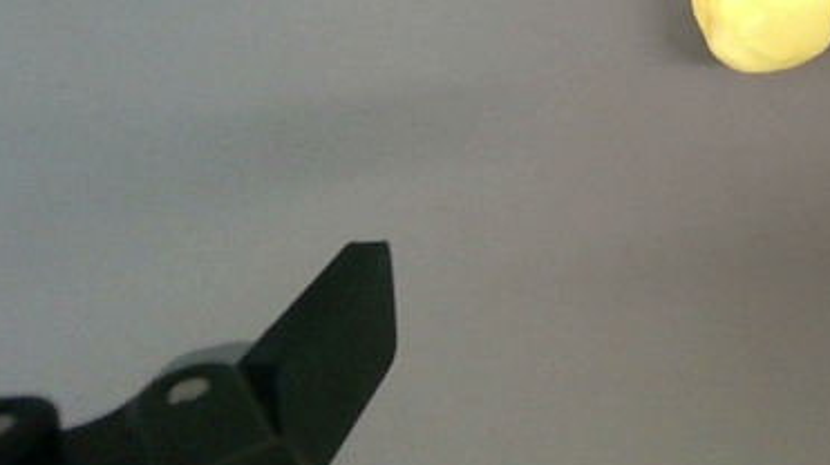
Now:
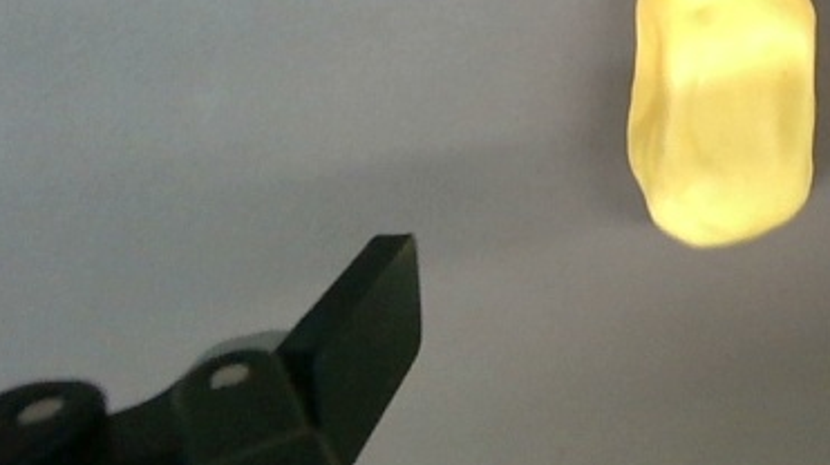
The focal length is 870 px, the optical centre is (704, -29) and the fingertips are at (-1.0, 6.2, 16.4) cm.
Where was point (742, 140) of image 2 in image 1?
out of view
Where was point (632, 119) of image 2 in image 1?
out of view
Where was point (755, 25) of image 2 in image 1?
out of view
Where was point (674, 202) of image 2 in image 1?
[729, 34]
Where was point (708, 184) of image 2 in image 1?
[757, 20]
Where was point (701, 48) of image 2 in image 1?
out of view
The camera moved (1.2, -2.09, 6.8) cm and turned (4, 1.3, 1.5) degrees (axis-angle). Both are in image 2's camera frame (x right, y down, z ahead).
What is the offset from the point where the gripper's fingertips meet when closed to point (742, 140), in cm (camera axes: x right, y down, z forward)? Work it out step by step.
In image 1: out of view, so can't triangulate
Estimated depth ≈ 24.2 cm
Right of the camera = (x - centre x) × depth / focal length = (742 - 704) × 24.2 / 870 = 1.1 cm
Down from the camera = (y - centre y) × depth / focal length = (140 - (-29)) × 24.2 / 870 = 4.7 cm
Offset = (right, down, depth) - fingertips = (1.1, 4.7, 24.2) - (-1.0, 6.2, 16.4) = (2.1, -1.5, 7.8) cm
Between the fingers? no
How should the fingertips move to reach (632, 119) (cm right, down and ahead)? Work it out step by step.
In image 1: out of view, so can't triangulate
Estimated depth ≈ 25.7 cm
Right of the camera = (x - centre x) × depth / focal length = (632 - 704) × 25.7 / 870 = -2.1 cm
Down from the camera = (y - centre y) × depth / focal length = (119 - (-29)) × 25.7 / 870 = 4.4 cm
Offset = (right, down, depth) - fingertips = (-2.1, 4.4, 25.7) - (-1.0, 6.2, 16.4) = (-1.1, -1.8, 9.3) cm
Between the fingers? no
